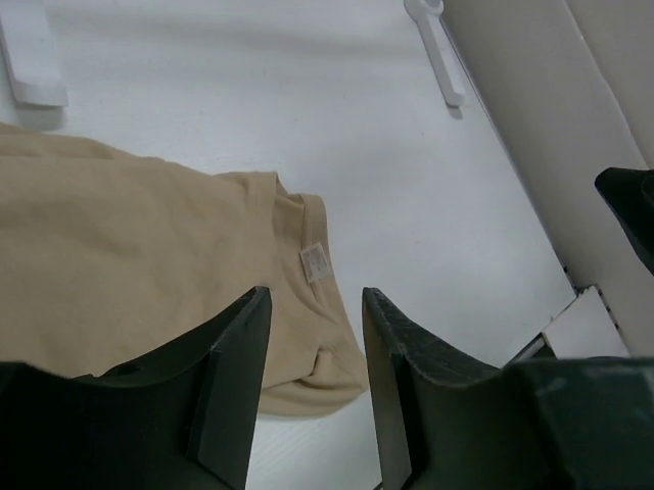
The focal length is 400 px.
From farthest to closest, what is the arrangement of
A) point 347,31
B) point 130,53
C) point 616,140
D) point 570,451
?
point 616,140
point 347,31
point 130,53
point 570,451

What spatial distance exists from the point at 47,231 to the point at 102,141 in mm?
98

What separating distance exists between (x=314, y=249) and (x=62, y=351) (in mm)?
202

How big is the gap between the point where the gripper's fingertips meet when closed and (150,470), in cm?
9.4

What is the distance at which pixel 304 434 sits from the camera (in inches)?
12.79

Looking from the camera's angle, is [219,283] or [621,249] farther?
[621,249]

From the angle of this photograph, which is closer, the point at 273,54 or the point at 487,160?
the point at 273,54

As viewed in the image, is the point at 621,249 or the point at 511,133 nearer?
the point at 621,249

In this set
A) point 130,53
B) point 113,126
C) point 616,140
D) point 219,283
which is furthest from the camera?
point 616,140

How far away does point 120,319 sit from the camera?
0.253 metres

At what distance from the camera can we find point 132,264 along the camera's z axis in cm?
27.0

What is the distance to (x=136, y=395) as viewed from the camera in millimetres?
49

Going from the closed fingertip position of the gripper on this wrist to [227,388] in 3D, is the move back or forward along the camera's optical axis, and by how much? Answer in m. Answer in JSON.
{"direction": "back", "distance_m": 0.059}

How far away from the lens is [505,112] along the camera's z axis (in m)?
0.675

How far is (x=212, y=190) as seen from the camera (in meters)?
0.308

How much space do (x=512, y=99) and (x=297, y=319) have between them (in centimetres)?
55.7

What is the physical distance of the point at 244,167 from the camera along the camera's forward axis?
37.2 cm

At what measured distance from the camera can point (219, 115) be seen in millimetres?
374

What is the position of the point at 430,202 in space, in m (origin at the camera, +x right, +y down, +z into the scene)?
(0.126, -0.060, 0.499)

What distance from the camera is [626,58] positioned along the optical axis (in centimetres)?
53.7

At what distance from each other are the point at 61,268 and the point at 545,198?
26.82 inches

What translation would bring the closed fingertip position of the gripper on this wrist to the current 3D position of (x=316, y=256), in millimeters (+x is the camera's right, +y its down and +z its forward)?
(-6, -11, 211)

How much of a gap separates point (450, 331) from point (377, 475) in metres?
0.174

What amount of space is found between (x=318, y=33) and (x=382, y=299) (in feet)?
1.495

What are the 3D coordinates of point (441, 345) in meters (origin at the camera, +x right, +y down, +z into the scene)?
(0.025, 0.021, 0.090)

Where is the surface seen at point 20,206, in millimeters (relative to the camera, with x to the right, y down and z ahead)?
(-184, -26, 236)

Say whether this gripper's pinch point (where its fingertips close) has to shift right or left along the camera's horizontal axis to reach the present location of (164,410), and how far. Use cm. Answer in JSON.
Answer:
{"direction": "left", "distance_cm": 1.8}
